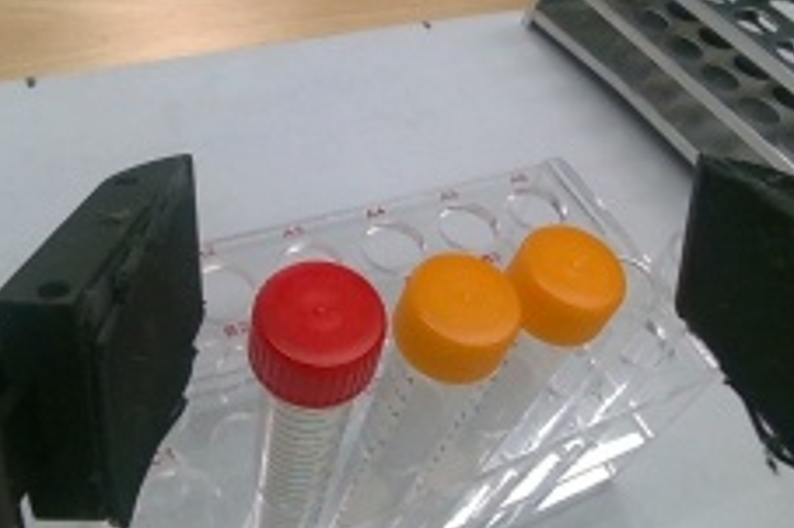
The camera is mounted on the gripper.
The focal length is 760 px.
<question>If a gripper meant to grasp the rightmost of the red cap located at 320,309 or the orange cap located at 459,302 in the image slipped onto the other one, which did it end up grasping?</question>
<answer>The red cap.</answer>
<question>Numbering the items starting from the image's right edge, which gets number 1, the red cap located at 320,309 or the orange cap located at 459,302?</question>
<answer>The orange cap.</answer>
